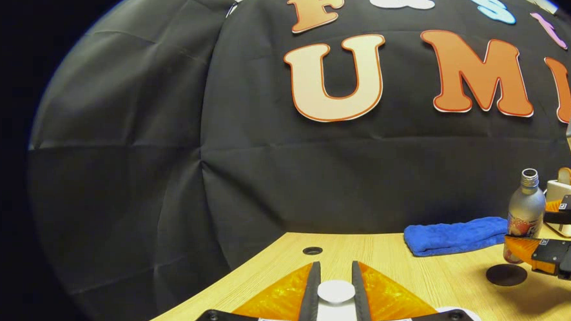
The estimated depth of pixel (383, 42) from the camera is 486 mm.
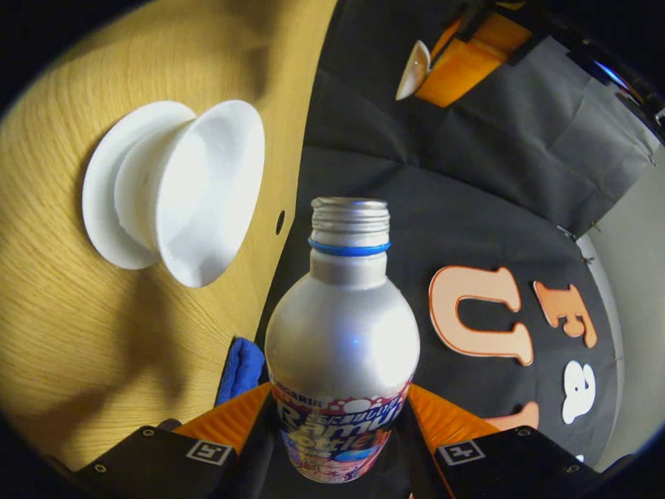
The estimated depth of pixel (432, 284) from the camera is 551 mm.
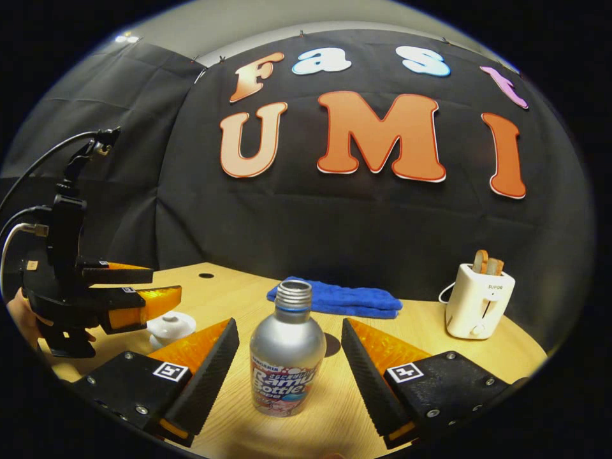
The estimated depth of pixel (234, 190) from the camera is 620 mm.
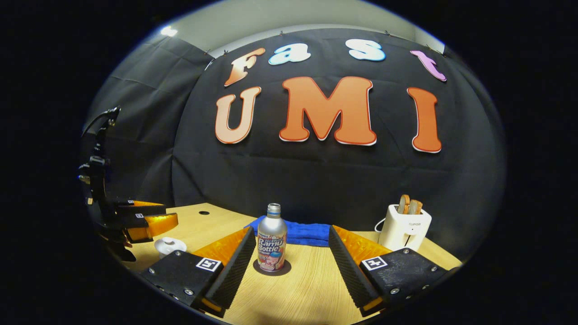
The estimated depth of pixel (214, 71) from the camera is 655 mm.
